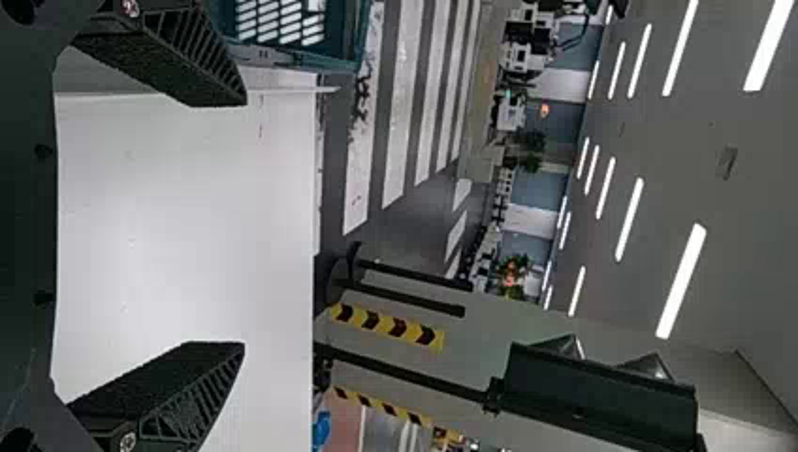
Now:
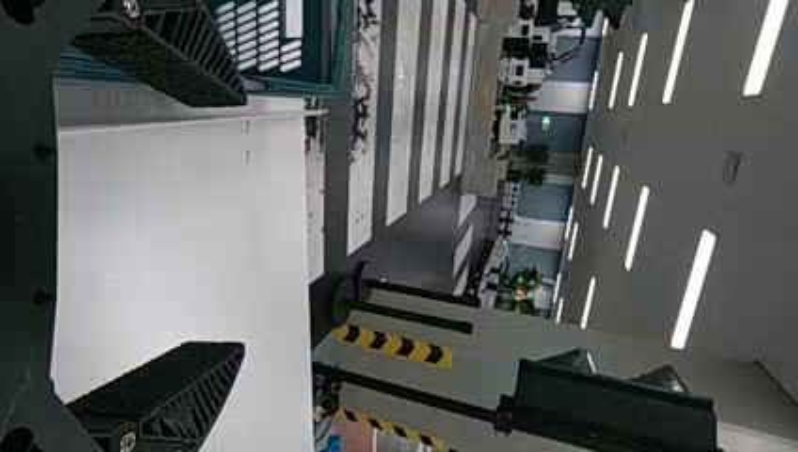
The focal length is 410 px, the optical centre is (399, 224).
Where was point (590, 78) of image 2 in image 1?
[590, 67]
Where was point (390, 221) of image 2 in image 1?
[386, 203]
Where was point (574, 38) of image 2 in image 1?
[578, 25]
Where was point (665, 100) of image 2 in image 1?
[665, 93]
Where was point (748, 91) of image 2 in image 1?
[748, 87]
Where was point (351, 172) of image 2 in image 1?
[349, 151]
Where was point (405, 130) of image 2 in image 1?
[405, 112]
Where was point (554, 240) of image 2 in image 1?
[546, 228]
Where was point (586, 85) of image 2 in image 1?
[586, 74]
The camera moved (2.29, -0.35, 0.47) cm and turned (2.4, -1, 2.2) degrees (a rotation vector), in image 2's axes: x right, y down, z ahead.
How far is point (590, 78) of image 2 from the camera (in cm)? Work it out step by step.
Same point in image 1: (590, 67)
Lens distortion: small
Without the rotation = (590, 67) rotated by (-2.4, 1, -2.2) degrees = (590, 78)
Parallax in x = 590 - 590 = 0 px, too small to triangulate
Depth ≈ 1326.7 cm
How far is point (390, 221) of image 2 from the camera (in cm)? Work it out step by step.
Same point in image 1: (386, 203)
Lens distortion: small
Without the rotation = (386, 203) rotated by (-2.4, 1, -2.2) degrees = (393, 221)
Parallax in x = 393 - 390 = 3 px, too small to triangulate
Depth ≈ 349.2 cm
